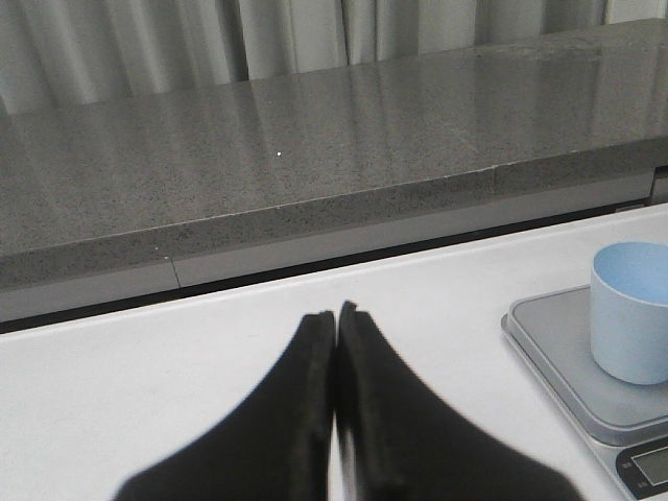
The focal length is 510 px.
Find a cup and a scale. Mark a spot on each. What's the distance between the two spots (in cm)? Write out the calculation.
Cup: pixel (629, 270), depth ≈ 37.8 cm
Scale: pixel (618, 416), depth ≈ 35.0 cm
Offset in the image plane ≈ 10.0 cm
Depth offset = 37.8 - 35.0 = 2.8 cm
Distance = √(offset in the image plane² + depth offset²) = √(10.0² + 2.8²) = 10.4 cm
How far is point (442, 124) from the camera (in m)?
0.708
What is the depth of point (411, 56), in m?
1.114
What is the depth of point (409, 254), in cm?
61.3
